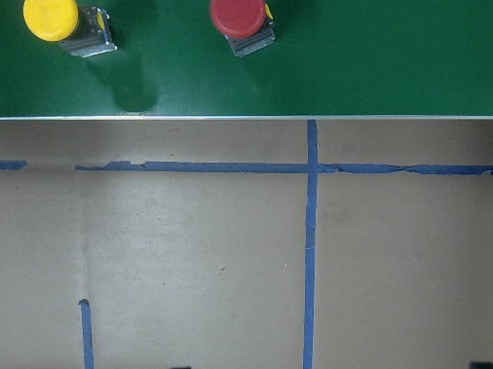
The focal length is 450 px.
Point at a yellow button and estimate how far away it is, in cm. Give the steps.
Location: (51, 9)
Endpoints: (23, 13), (78, 13)
Size in the image = 78 - 23 = 55 px
Physical size: about 3.7 cm
Distance = focal length * physical size / size in the image = 450 * 3.7 / 55 = 30.3 cm
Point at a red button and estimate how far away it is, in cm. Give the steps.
Location: (237, 4)
Endpoints: (209, 9), (264, 9)
Size in the image = 264 - 209 = 55 px
Physical size: about 3.9 cm
Distance = focal length * physical size / size in the image = 450 * 3.9 / 55 = 31.9 cm
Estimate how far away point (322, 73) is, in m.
0.38
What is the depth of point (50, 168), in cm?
47.8
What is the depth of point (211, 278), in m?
0.49
